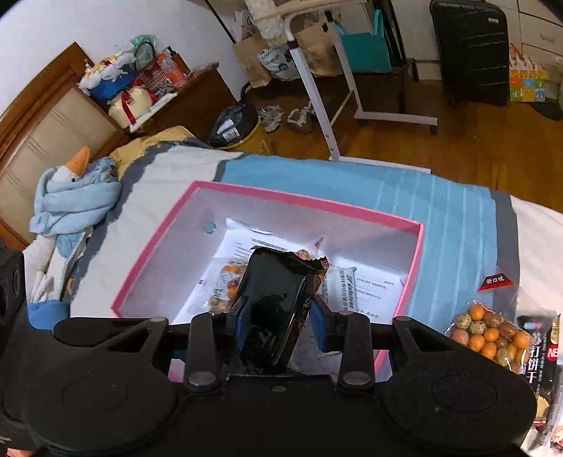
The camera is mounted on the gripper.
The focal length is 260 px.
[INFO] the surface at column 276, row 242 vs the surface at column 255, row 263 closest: The surface at column 255, row 263.
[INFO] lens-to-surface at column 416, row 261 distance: 18.9 centimeters.
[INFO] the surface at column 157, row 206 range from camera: 57.6 centimeters.
